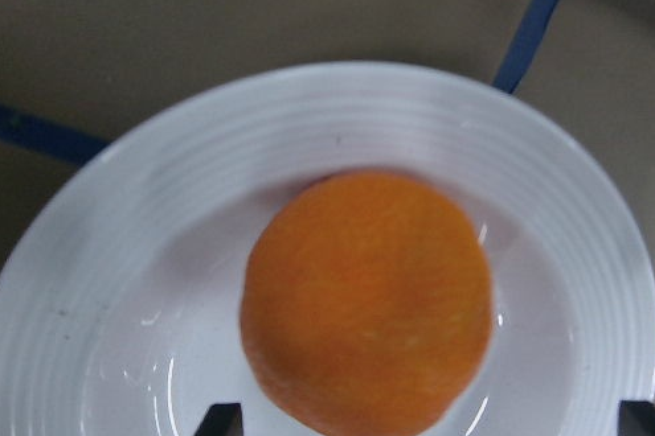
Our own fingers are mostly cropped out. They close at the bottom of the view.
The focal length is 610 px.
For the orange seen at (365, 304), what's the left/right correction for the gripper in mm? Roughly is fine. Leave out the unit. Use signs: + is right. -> -15
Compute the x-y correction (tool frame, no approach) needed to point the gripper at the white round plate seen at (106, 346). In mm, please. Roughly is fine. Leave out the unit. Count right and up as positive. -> -96, +8
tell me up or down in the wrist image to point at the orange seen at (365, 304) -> up
